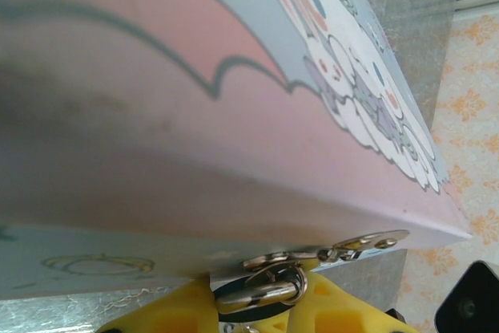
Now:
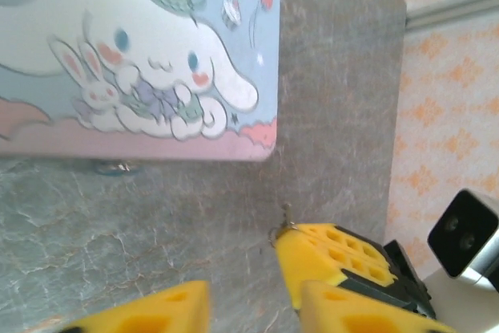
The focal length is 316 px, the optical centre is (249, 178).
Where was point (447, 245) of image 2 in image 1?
moved
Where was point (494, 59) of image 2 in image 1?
out of view
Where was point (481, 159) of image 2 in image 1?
out of view
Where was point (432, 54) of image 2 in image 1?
[481, 40]
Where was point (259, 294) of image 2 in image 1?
hidden
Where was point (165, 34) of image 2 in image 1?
out of view
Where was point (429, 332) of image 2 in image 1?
on the gripper
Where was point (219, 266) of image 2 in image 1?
hidden
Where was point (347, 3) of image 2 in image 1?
out of view
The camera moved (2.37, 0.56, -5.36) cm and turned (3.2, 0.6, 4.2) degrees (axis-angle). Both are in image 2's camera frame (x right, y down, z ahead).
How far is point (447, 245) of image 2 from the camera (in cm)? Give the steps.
Match in image 1: it moved, so can't triangulate
Estimated depth ≈ 17.9 cm
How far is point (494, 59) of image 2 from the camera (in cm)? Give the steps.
Match in image 1: out of view, so can't triangulate
Estimated depth ≈ 57.9 cm
